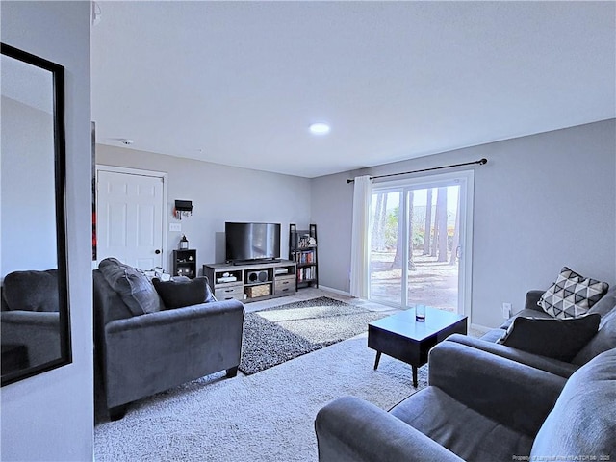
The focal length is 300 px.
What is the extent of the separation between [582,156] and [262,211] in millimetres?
4349

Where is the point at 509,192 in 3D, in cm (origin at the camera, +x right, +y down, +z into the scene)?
(230, -43, 337)

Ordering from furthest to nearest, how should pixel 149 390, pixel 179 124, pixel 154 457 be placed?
1. pixel 179 124
2. pixel 149 390
3. pixel 154 457

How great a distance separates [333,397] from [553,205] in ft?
9.60

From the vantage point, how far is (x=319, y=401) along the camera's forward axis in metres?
2.13

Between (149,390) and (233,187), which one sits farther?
(233,187)

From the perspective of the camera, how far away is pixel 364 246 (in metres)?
4.91

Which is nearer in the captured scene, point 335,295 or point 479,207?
point 479,207

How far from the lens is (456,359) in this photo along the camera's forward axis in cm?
154

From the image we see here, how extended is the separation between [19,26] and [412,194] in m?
4.21

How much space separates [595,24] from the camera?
1.44 m

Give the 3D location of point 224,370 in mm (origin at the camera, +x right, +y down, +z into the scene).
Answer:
(-678, 1133, 2410)

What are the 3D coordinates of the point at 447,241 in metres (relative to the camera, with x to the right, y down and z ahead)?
(1.87, 0.14, 3.99)

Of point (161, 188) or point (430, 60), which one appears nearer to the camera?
point (430, 60)

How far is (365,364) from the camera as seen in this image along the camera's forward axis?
2.71 meters

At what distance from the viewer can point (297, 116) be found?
2697mm

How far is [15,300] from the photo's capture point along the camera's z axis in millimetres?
1082

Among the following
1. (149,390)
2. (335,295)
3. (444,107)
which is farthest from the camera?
(335,295)

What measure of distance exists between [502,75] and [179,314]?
8.95 feet

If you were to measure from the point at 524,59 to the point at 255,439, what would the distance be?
9.02 ft

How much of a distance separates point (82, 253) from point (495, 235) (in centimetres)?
389

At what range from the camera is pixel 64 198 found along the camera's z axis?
3.91 ft

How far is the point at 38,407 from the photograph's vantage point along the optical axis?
45.6 inches
